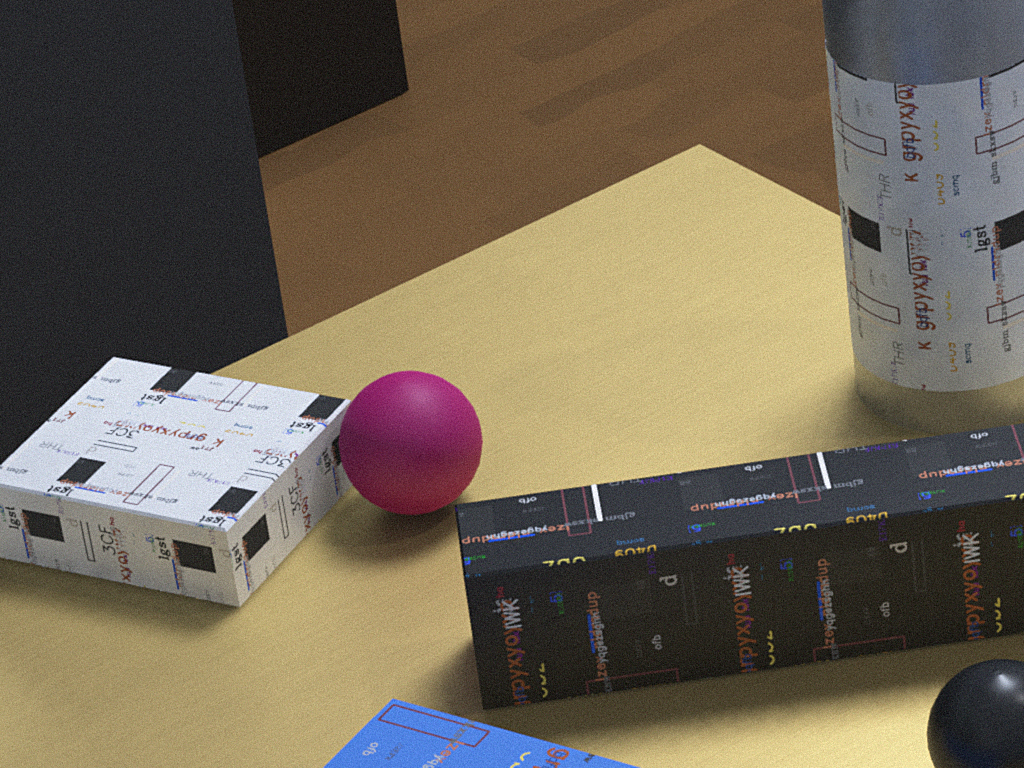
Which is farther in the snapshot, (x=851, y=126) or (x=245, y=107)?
(x=245, y=107)

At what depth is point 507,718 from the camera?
119.1 cm

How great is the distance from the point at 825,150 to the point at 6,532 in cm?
160.1

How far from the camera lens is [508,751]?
1118 millimetres

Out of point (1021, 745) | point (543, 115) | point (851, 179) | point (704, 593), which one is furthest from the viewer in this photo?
point (543, 115)

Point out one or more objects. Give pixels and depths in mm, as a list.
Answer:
- ball [410, 442]: 1258 mm

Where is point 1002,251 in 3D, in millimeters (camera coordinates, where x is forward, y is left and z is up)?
(1258, -144, 39)

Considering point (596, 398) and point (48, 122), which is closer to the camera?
point (596, 398)

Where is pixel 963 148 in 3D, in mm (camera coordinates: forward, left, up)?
(1237, -130, 68)

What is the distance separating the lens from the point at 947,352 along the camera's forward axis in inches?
50.13

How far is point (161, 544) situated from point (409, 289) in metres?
0.18

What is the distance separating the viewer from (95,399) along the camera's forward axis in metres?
1.31

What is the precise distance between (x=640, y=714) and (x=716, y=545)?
5.3 cm

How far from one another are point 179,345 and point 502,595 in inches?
24.59

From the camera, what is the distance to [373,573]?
1.26 metres

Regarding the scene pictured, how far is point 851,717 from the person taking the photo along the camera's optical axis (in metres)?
1.17

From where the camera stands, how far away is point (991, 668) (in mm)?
1117

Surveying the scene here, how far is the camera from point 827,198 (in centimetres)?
277.6
